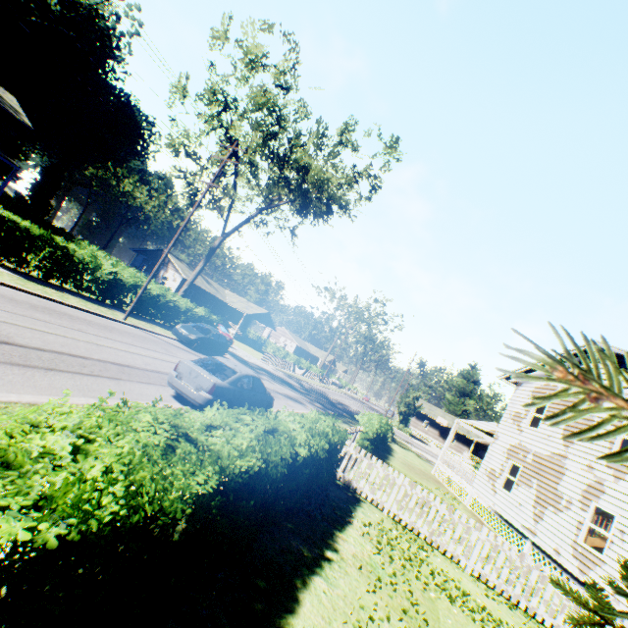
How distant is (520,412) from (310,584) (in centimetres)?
1746

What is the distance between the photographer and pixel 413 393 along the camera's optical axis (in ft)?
159

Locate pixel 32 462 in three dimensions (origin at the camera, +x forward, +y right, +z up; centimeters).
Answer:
(188, -168, -89)

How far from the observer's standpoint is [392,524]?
9.08m

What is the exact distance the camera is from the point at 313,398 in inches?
1137

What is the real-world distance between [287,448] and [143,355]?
31.7 ft

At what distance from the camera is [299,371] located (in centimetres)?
4988

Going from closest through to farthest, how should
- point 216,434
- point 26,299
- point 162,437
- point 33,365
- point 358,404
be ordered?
1. point 162,437
2. point 216,434
3. point 33,365
4. point 26,299
5. point 358,404

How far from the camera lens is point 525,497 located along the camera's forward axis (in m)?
14.7

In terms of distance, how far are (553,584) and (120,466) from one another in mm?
4220

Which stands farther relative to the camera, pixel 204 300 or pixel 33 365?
pixel 204 300

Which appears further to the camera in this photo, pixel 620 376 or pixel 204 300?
pixel 204 300

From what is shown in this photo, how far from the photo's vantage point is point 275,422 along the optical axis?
18.4ft

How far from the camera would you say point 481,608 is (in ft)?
22.9

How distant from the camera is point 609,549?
10.5 m

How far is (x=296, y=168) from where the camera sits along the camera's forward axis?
2353 centimetres

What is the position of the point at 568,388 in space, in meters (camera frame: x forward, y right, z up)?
(0.80, 0.65, -0.19)

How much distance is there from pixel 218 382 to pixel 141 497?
7068 mm

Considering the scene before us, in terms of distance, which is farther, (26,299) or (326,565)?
(26,299)

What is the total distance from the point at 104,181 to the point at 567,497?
95691 mm

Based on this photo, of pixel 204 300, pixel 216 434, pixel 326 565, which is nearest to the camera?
pixel 216 434

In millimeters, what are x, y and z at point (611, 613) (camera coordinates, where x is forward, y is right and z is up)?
(768, 728, -733)

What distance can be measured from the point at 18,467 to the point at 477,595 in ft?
33.3
